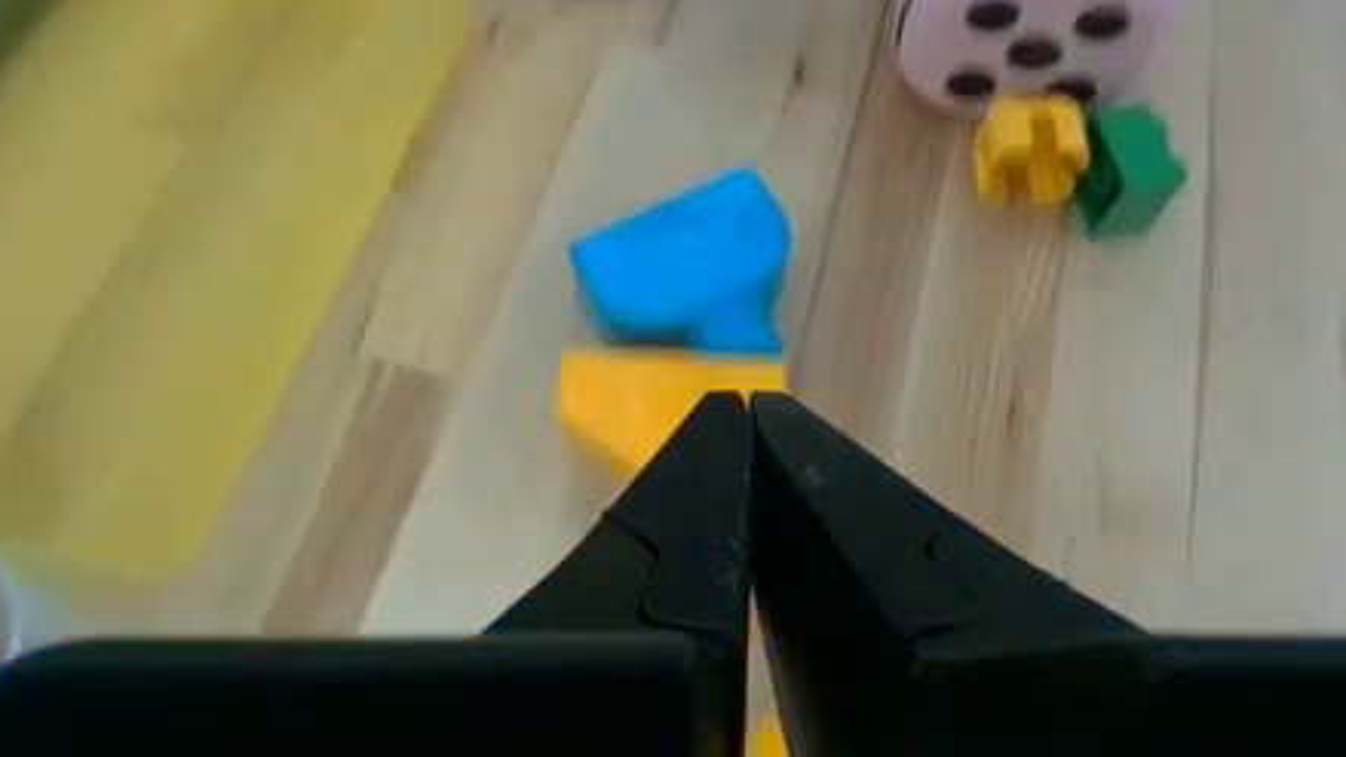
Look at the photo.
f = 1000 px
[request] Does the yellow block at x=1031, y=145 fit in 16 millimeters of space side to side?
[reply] no
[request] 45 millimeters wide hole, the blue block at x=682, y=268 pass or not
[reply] no
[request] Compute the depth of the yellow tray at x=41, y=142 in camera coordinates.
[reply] I'd say 358 millimeters.
